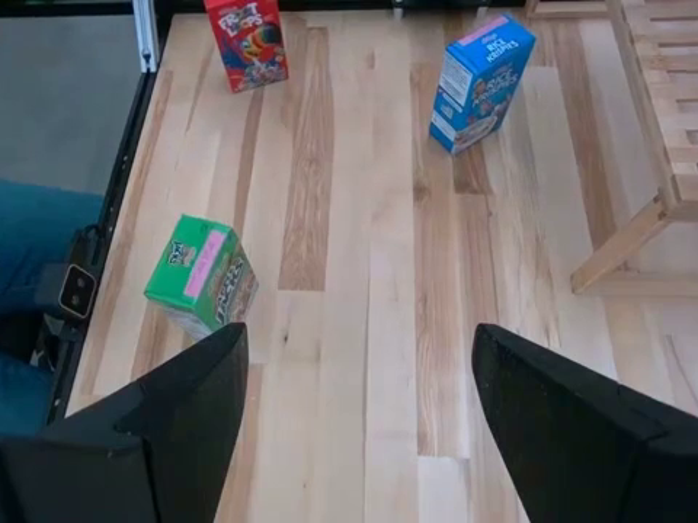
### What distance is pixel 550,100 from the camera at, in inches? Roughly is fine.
22

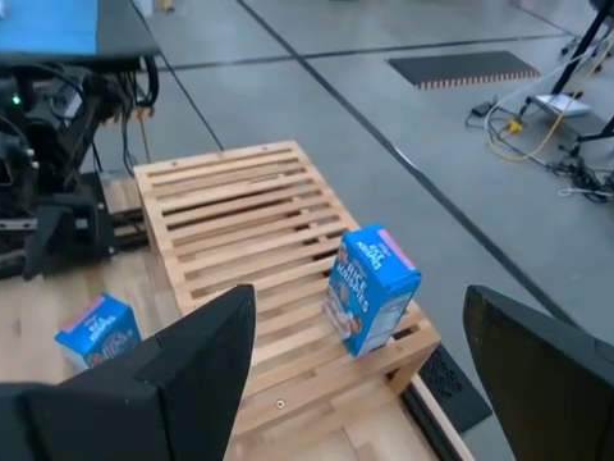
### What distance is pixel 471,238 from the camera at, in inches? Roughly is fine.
79

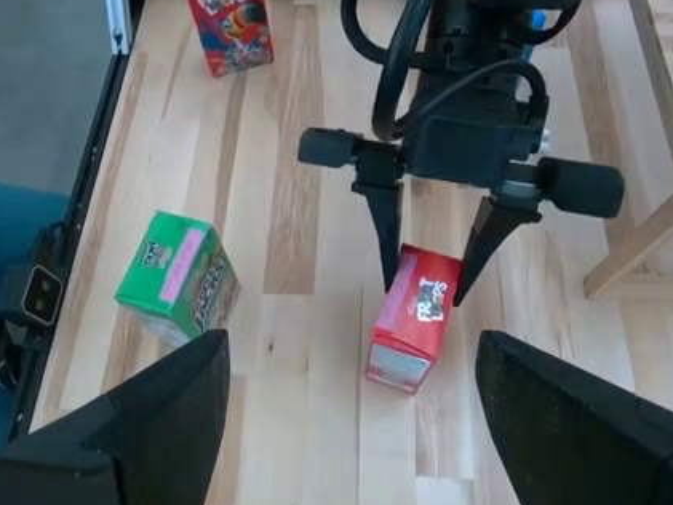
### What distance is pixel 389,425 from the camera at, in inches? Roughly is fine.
16

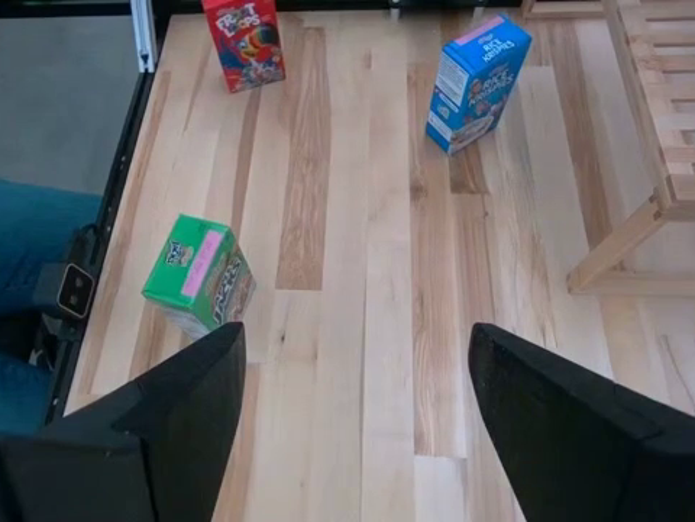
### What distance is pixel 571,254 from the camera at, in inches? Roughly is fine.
19

